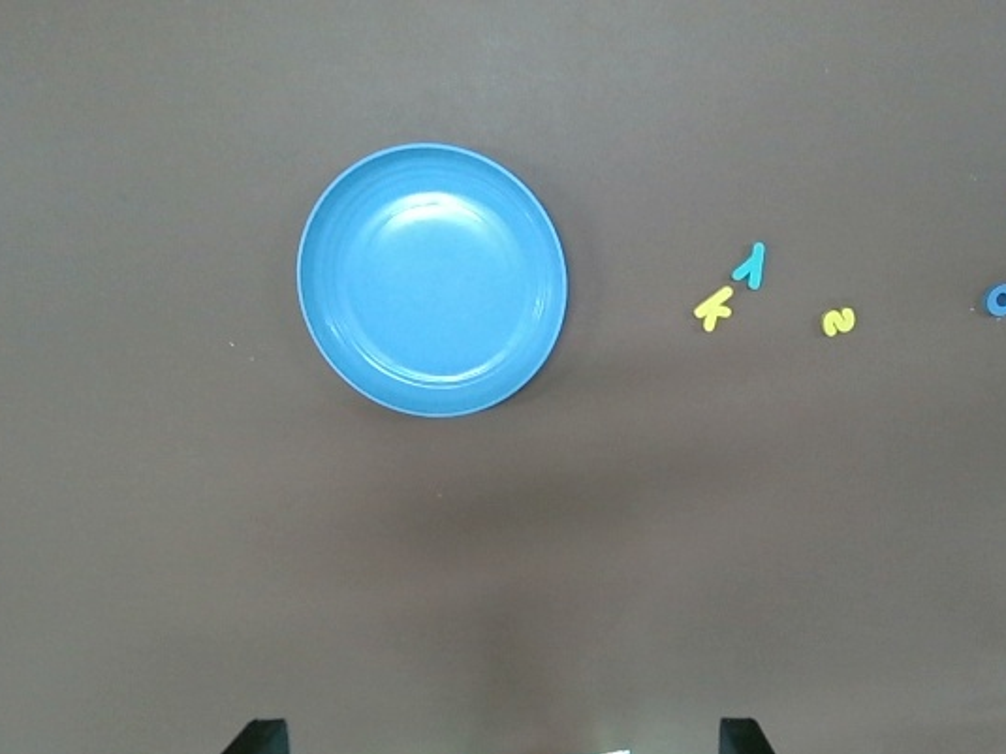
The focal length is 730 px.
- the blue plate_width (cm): 20.0
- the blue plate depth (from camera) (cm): 55.3
